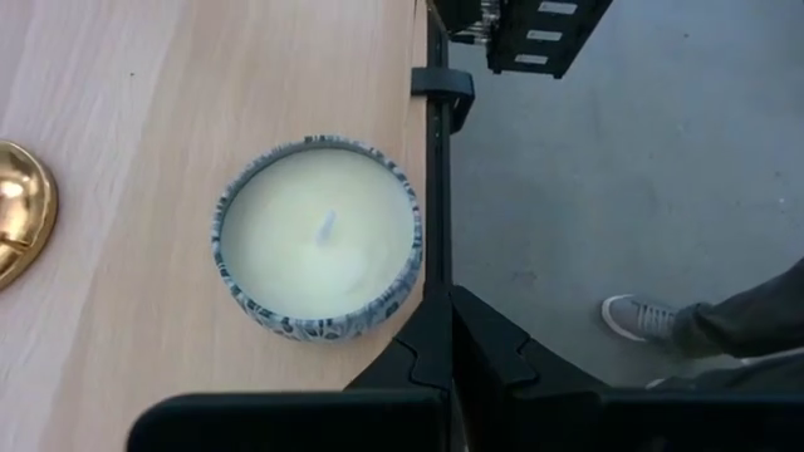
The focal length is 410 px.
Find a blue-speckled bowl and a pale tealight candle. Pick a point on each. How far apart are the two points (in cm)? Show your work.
Blue-speckled bowl: at (322, 330), depth ≈ 11.9 cm
Pale tealight candle: at (317, 231), depth ≈ 13.1 cm
Gap in the image plane ≈ 2.9 cm
Depth gap = 13.1 − 11.9 = 1.2 cm
Total distance = √(gap in the image plane² + depth gap²) = √(2.9² + 1.2²) = 3.1 cm
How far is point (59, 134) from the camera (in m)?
0.16
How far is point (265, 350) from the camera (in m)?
0.14
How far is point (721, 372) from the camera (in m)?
0.88
